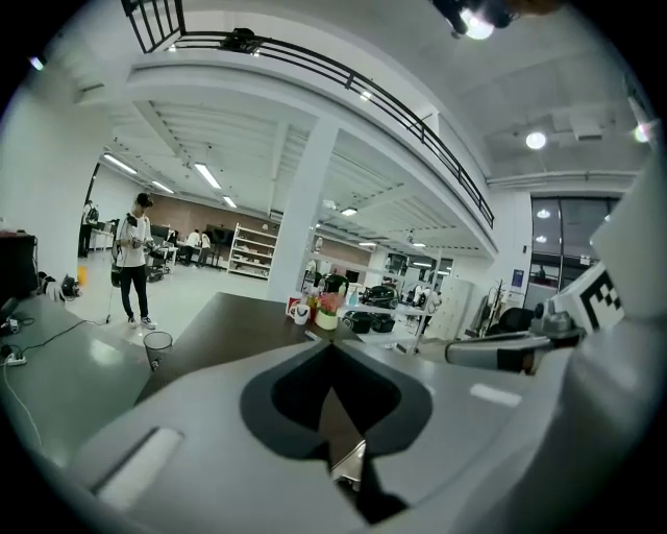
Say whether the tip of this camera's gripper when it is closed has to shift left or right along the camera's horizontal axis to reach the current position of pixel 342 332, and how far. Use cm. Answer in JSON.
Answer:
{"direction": "right", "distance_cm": 5.6}

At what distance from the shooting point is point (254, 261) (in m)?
4.384

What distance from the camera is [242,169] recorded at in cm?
248.5

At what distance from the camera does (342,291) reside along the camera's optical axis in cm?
145.0

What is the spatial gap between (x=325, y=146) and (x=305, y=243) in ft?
2.644

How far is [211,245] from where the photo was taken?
4070 mm

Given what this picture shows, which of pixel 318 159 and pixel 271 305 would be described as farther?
pixel 318 159

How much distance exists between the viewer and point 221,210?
13.074 feet

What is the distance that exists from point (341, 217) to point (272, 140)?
148.5cm

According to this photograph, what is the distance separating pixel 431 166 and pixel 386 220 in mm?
2288

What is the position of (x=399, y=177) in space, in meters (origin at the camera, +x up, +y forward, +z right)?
(1.025, 1.561, 0.791)

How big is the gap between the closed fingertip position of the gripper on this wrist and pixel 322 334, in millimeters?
678

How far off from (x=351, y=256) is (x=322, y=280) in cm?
338.0

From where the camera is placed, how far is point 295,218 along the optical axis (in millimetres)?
1089

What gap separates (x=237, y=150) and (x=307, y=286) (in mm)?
2388

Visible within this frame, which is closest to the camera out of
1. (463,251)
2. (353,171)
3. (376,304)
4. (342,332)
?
(342,332)

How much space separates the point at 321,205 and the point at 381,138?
0.937 metres

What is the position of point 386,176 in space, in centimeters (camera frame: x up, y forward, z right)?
(127.5, 195.1, 78.2)

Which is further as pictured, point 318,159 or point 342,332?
point 318,159

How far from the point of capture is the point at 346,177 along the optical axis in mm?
2267

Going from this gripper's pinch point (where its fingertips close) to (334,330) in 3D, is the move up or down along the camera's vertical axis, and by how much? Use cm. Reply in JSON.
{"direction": "down", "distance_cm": 28.1}

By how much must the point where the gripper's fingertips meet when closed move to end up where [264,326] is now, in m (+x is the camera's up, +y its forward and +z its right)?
(-0.212, 0.537, -0.303)

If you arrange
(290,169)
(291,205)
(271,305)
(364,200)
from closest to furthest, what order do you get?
(271,305) < (291,205) < (290,169) < (364,200)

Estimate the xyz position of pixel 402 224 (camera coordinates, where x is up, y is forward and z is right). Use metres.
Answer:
(1.080, 3.664, 1.823)

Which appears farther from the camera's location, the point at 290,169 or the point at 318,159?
the point at 290,169

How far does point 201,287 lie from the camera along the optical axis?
2684 mm

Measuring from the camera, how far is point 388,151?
1.268 meters
